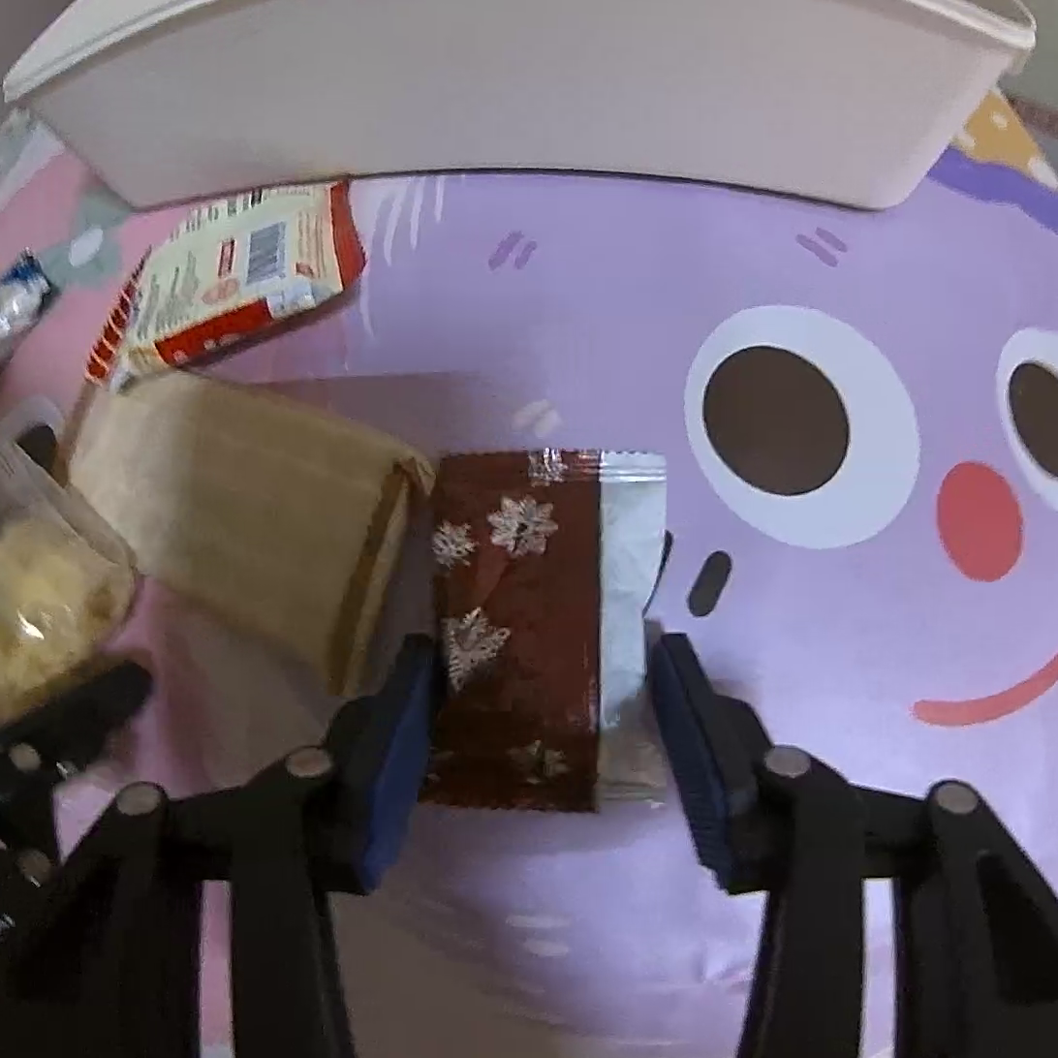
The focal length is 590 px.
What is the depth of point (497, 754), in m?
0.109
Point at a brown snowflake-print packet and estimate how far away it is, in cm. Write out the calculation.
Location: (518, 520)
Opposite edges: (439, 625), (597, 631)
Span in the image = sqrt((597 - 439)**2 + (631 - 625)**2) = 158 px
Real span ~ 3.2 cm
Distance = focal length * real span / span in the image = 590 * 3.2 / 158 = 11.9 cm
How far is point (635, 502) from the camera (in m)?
0.122
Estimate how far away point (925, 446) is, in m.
0.137
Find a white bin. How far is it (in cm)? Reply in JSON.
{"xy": [599, 47], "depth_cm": 11.2}
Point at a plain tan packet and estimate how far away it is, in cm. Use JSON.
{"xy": [270, 507], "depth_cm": 12.8}
